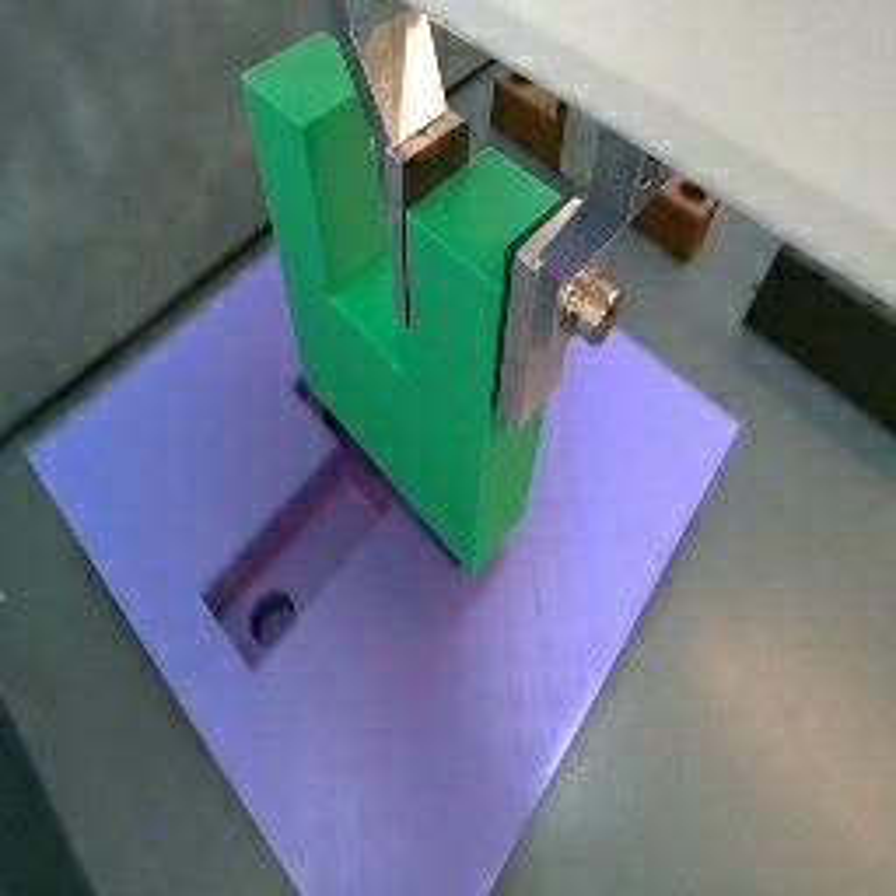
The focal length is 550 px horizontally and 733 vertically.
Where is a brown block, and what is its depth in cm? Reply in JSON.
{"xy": [680, 215], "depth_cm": 36.8}
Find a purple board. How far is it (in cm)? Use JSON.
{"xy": [414, 712], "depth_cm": 19.8}
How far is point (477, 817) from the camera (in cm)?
18.4
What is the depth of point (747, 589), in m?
0.28
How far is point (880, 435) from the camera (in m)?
0.32
